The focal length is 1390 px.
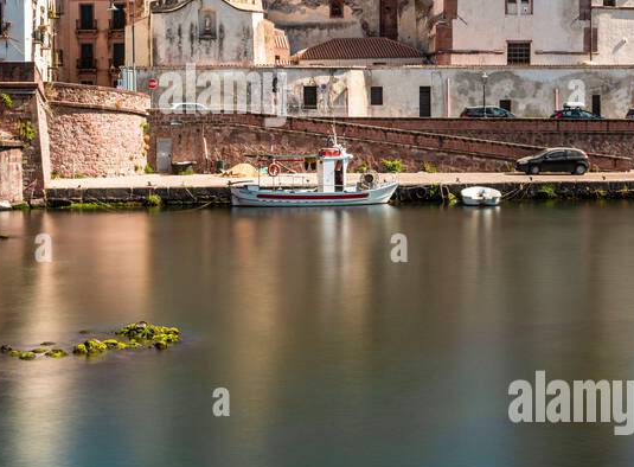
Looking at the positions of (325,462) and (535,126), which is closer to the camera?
(325,462)

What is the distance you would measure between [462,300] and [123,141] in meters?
26.7

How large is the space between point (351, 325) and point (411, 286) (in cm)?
480

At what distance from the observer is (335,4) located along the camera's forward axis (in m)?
64.6

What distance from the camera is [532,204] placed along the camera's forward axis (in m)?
45.6

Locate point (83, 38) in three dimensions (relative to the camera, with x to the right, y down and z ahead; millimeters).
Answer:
(-11591, -9675, 68101)

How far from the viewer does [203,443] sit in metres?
13.8

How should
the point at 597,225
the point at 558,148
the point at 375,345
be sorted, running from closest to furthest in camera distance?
the point at 375,345, the point at 597,225, the point at 558,148

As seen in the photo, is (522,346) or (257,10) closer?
(522,346)

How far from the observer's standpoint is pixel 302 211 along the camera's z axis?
4342 cm

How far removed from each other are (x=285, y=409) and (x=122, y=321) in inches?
253

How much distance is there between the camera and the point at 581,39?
58.0 meters

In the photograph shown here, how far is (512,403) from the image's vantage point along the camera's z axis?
16.2 m

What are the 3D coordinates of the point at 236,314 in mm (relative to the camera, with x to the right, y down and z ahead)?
(-1312, 1312, 22614)

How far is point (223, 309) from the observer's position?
75.4 feet

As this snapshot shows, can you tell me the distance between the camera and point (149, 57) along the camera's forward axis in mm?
56305

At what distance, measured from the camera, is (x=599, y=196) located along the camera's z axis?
47318mm

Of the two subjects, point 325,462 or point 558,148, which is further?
point 558,148

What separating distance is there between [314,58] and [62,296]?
1400 inches

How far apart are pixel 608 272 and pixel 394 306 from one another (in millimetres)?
6655

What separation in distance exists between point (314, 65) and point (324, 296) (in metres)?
31.1

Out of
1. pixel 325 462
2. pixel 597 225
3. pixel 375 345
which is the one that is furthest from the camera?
pixel 597 225

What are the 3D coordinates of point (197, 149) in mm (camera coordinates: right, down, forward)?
(-4372, -3049, 50541)
